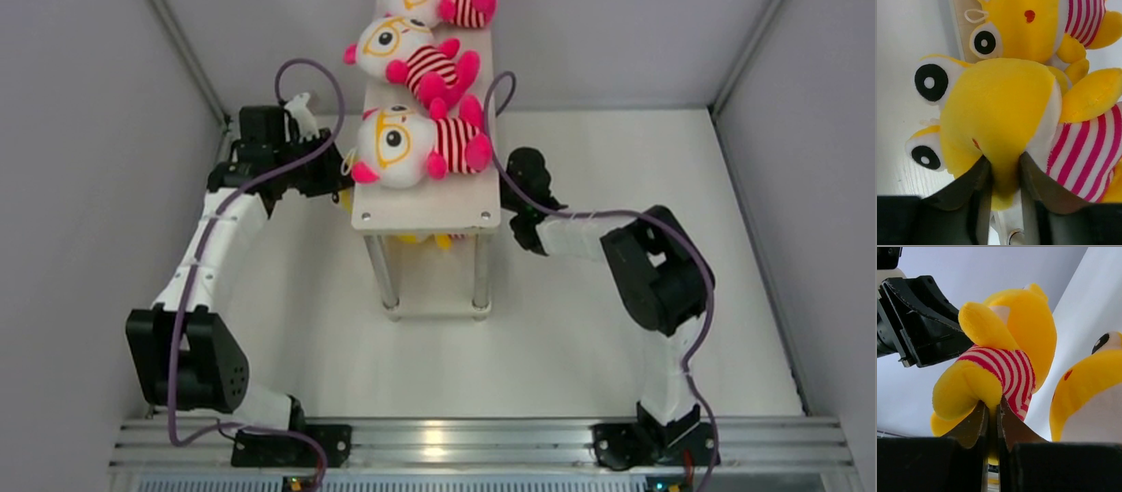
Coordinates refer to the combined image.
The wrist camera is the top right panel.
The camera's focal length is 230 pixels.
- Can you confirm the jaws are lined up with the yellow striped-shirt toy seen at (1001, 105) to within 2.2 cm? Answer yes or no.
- no
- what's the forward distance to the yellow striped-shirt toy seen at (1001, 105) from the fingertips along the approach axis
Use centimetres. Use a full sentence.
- In the pointing direction, the distance still to close between the jaws and the yellow striped-shirt toy seen at (1001, 105) is 0.6 cm.
